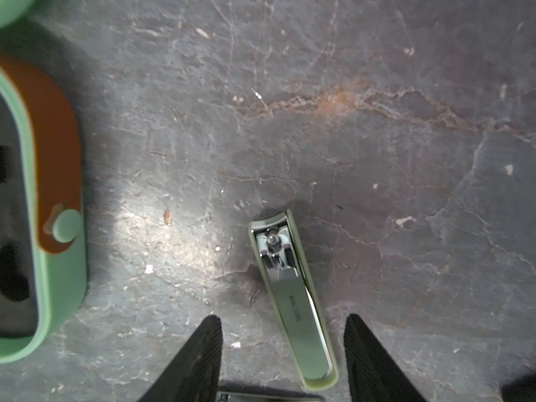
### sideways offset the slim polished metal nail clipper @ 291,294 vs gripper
Right by 0.3 centimeters

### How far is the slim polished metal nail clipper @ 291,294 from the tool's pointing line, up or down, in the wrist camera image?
Up by 0.4 centimeters

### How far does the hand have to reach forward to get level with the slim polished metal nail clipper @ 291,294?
1.6 centimeters

